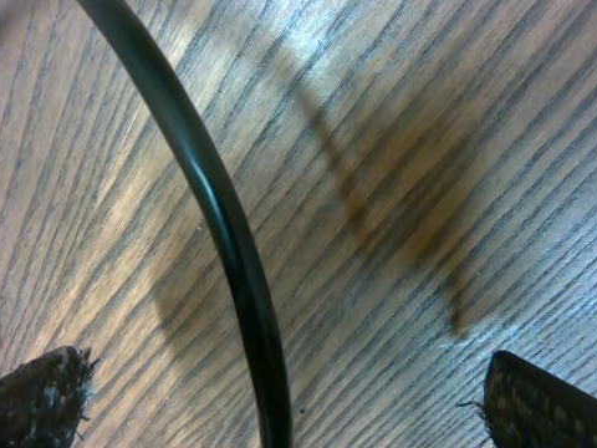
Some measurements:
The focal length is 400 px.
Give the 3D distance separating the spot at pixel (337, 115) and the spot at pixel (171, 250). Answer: 2.5 inches
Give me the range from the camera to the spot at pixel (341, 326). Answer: 4.7 inches
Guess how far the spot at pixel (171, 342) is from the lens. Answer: 5.2 inches
